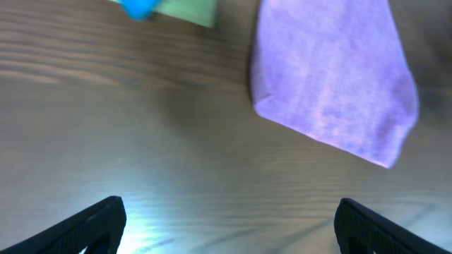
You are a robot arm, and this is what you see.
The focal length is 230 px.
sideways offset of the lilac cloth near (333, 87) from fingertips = 6.2 inches to the right
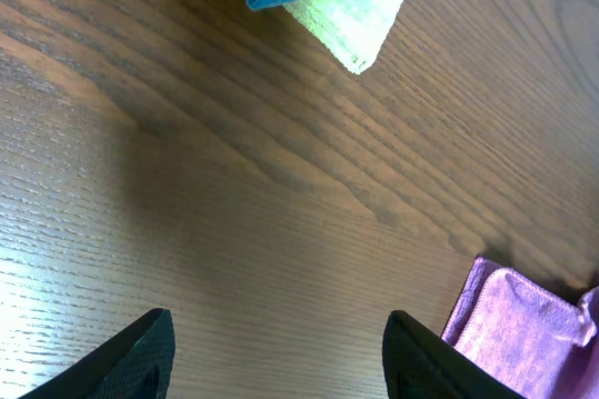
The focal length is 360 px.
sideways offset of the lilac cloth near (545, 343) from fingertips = 10.9 inches to the right
